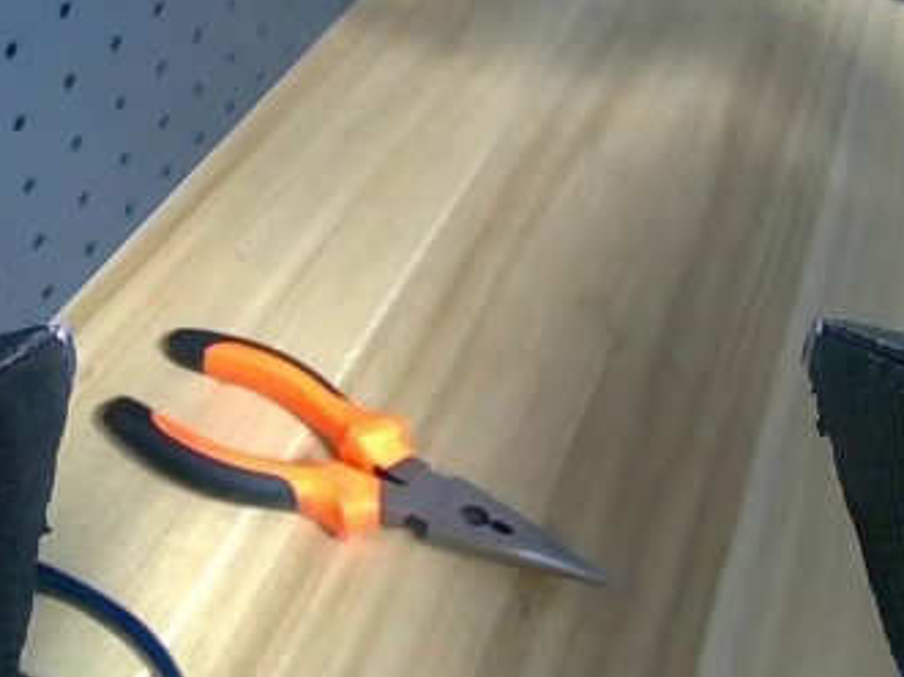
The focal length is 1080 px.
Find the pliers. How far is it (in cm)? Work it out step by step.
Pixel: (378, 481)
Opposite edges: (338, 536), (380, 412)
Size in pixels = √((380 - 338)² + (536 - 412)²) = 131 px
Real size ≈ 4.2 cm
Depth = focal length × real size / size in pixels = 1080 × 4.2 / 131 = 34.6 cm
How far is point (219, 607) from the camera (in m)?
0.300
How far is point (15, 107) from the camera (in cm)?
31.4
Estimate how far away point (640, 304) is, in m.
0.392
